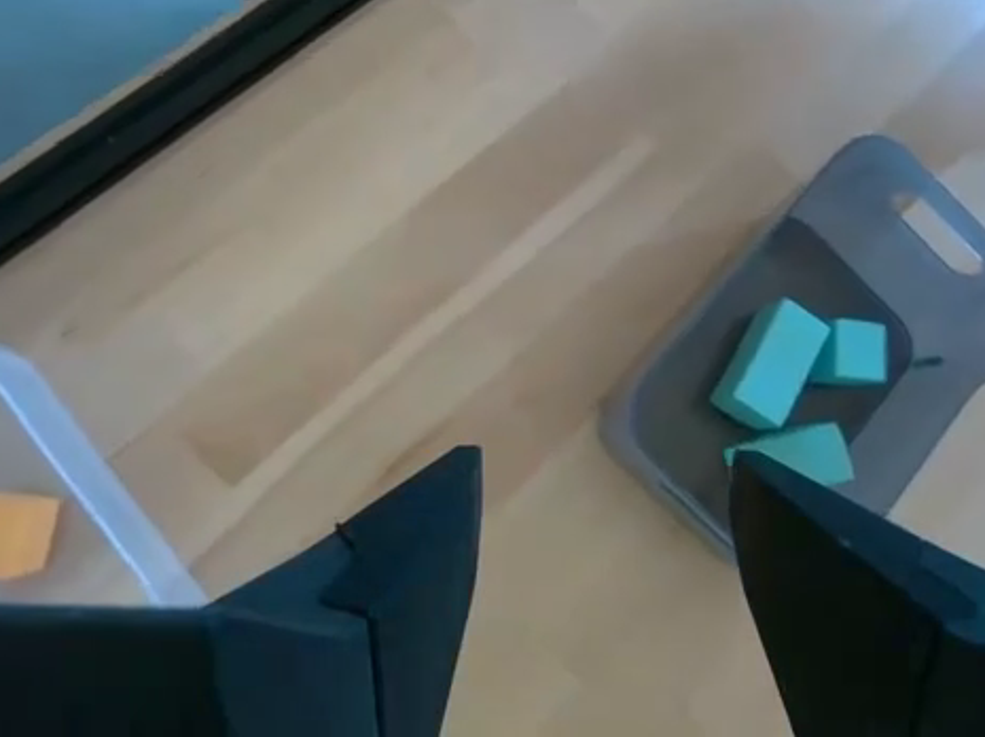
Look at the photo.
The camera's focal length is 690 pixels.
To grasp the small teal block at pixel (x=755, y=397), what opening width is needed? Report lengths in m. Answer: roughly 0.036 metres
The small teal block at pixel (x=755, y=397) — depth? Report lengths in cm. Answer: It's 34.8 centimetres away.
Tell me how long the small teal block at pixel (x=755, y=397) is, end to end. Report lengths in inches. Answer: around 2.7 inches
